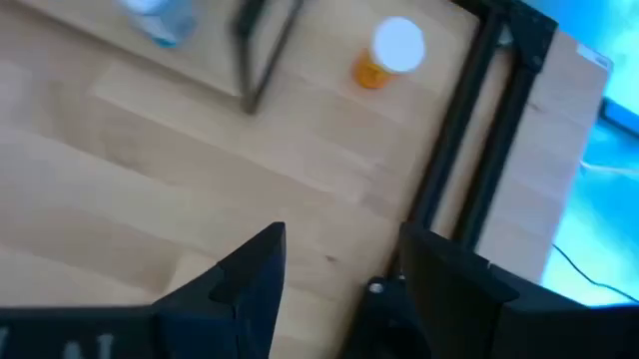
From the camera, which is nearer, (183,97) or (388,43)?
(388,43)

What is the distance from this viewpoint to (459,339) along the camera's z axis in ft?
0.252

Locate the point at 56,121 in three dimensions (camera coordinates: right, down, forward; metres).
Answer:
(-0.224, -0.050, 0.277)

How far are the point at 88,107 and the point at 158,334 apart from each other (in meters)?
0.315

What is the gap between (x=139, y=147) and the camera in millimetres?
288

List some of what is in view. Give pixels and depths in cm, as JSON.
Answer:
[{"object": "white cap", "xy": [387, 55], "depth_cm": 25.2}]

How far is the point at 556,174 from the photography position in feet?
1.162

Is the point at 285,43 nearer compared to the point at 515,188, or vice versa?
the point at 285,43

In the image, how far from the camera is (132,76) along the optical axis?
28.7cm

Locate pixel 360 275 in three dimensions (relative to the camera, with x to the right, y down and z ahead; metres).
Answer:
(0.043, 0.095, 0.323)

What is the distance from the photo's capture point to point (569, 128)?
1.171 feet

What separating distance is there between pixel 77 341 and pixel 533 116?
0.415 metres

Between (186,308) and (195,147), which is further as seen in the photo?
(195,147)

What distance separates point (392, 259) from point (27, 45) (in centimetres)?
37.9

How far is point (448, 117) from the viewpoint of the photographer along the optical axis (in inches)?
13.11

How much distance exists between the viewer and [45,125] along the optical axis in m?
0.275

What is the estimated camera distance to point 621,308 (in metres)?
0.041

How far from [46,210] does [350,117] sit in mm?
282
